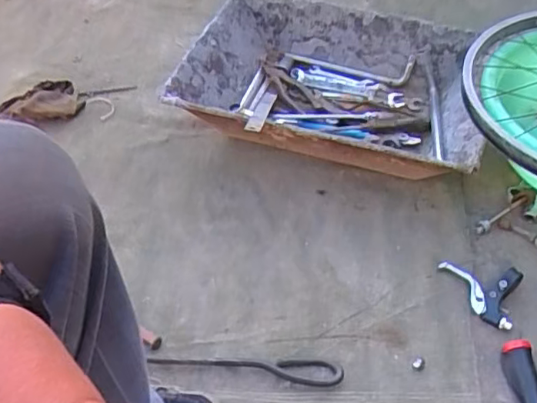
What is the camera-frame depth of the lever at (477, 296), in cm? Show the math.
Edge pixels: (437, 269), (517, 269)
Actual size parallel to the image plane ≈ 10.4 cm
Size in the image = 517 - 437 = 80 px
Focal length ≈ 600 px
Depth = focal length · actual size / size in the image = 600 · 10.4 / 80 = 78.0 cm
